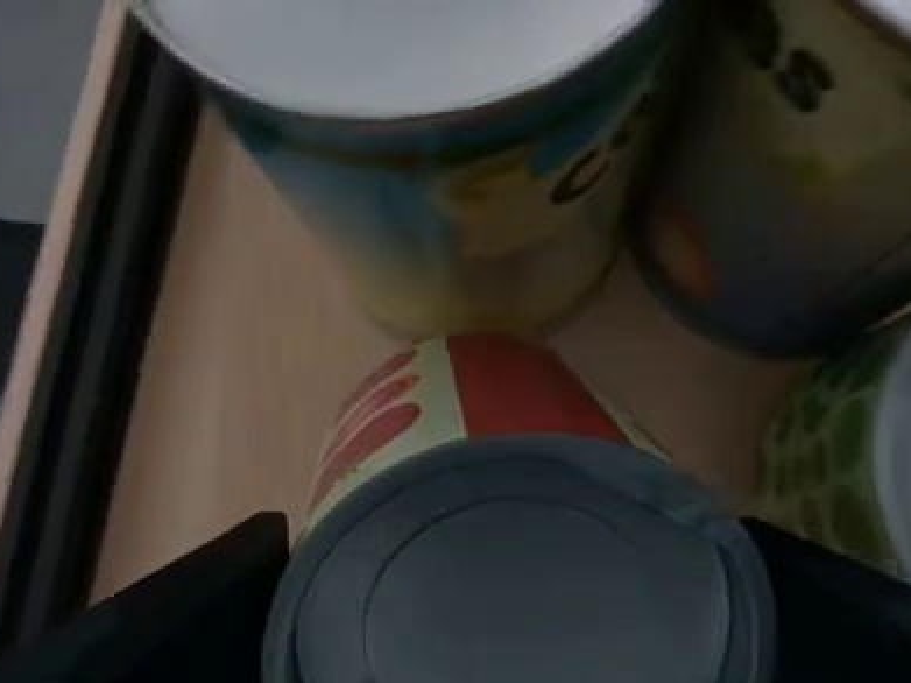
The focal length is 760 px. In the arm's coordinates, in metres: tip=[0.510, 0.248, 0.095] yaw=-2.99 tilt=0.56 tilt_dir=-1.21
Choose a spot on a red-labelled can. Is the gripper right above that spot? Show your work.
Red-labelled can: at (520, 618)
Where the gripper would land: (524, 558)
Offset right in the picture: about 0.000 m
Offset up in the picture: about -0.007 m
Picture right, in the arm's axes = (cos(yaw), sin(yaw)) = (cos(-2.99), sin(-2.99)) = (-0.989, -0.151)
Picture up, in the arm's axes = (-sin(yaw), cos(yaw)) = (0.151, -0.989)
Move = offset right * picture right + offset up * picture up = 0.000 * (-0.989, -0.151) + (-0.007) * (0.151, -0.989) = (-0.001, 0.007) m
Target = tip + move = (0.510, 0.248) + (-0.001, 0.007) = (0.509, 0.255) m
Distance to move = sqrt((-0.001)^2 + 0.007^2) = 0.007 m
Lined up (within 0.02 m)? 0.007 < 0.02, so yes
